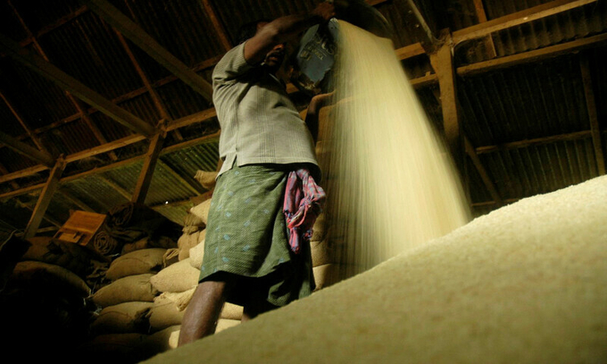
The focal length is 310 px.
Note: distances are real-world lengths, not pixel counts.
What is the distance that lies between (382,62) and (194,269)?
220cm

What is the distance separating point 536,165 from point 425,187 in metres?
3.70

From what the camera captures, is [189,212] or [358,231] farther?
[189,212]

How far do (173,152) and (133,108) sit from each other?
93 centimetres

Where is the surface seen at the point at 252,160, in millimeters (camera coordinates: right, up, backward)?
(-242, 103, -1466)

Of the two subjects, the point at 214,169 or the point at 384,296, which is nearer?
the point at 384,296

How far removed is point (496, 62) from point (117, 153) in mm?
6069

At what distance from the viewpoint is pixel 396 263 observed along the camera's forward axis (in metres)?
0.73

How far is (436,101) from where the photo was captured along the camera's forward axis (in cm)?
403

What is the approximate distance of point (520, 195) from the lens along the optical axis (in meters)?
5.11

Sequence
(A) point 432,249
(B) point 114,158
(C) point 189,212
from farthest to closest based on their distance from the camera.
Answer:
(B) point 114,158 > (C) point 189,212 > (A) point 432,249

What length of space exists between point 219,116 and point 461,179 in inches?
68.8

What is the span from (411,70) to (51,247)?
4730 millimetres

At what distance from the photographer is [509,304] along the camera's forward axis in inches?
15.4

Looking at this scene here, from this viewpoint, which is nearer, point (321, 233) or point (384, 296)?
point (384, 296)

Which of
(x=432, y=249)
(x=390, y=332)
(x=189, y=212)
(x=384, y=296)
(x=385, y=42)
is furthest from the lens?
(x=189, y=212)

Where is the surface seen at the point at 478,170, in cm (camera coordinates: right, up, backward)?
(269, 17, -478)

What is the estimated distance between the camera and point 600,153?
12.8 ft

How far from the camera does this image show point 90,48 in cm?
484

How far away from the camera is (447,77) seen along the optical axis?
2766mm

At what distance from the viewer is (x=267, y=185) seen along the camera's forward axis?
1.42 m

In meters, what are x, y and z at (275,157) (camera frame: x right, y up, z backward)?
(-0.13, 0.12, -1.49)

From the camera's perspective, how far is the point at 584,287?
1.24 ft
